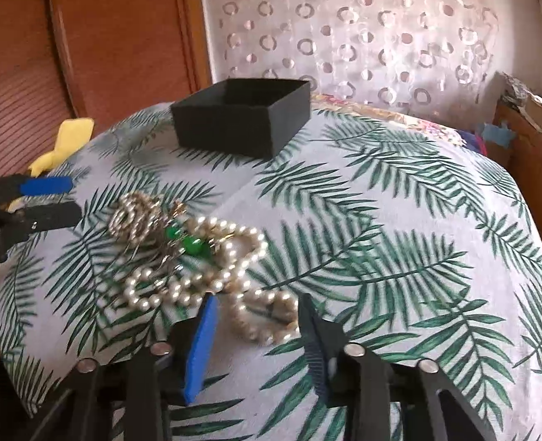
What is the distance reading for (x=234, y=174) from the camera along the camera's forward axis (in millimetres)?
239

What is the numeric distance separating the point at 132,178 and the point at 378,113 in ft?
4.15

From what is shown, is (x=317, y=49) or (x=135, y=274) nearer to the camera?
(x=135, y=274)

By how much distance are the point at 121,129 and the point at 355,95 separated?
6.277 feet

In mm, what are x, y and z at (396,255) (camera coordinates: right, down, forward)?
(87, 23, 160)

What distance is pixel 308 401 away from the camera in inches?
3.89

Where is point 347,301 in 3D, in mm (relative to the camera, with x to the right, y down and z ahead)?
(45, 46, 138)

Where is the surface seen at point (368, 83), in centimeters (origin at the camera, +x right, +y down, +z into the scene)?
(77.6, -108.6, 170.4)

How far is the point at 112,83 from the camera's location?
0.79 meters

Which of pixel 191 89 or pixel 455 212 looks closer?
pixel 455 212

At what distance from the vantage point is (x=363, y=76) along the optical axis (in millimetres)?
1682

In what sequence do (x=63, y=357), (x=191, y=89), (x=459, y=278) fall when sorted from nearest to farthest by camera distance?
(x=63, y=357), (x=459, y=278), (x=191, y=89)

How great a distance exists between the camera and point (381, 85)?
1667mm

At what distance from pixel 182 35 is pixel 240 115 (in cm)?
127.2

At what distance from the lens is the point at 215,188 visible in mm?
224

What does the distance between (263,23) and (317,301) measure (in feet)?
7.41

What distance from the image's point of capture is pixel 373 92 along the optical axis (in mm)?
1734

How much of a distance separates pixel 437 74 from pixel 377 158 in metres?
1.93

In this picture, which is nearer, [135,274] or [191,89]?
[135,274]

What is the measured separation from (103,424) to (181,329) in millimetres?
47

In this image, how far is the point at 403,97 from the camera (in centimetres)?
164.9

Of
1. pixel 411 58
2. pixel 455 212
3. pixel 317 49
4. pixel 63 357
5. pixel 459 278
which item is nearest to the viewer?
pixel 63 357

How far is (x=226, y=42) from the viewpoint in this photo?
1.85 m
